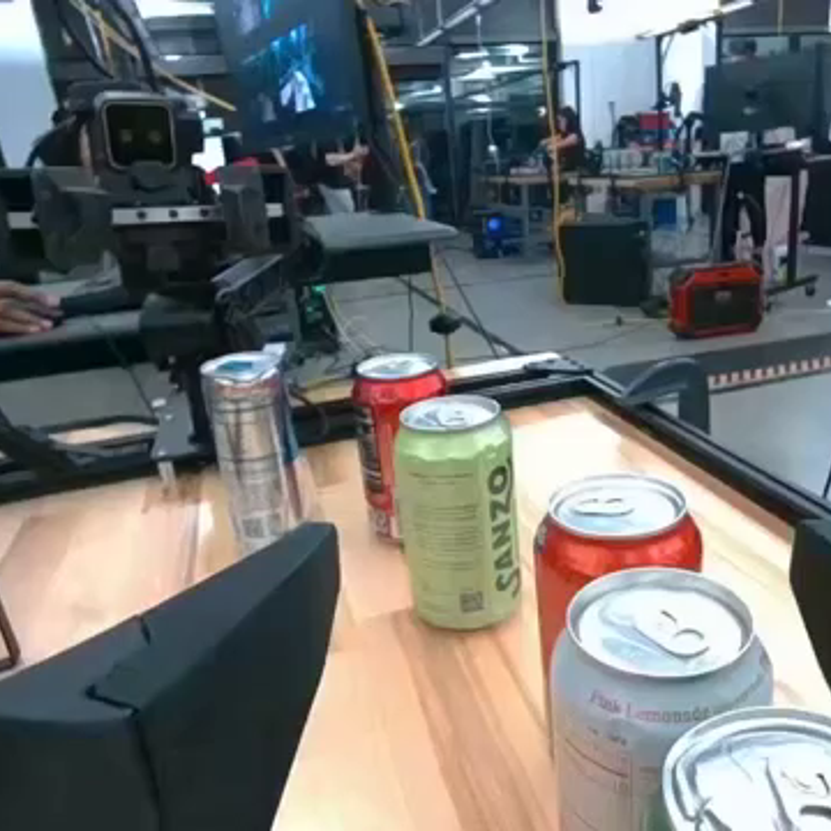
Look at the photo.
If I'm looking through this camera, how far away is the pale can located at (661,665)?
Approx. 197 millimeters.
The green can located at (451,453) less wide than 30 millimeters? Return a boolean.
False
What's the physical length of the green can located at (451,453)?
Approx. 128 millimeters.
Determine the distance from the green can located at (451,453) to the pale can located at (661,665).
Approx. 203 millimeters.
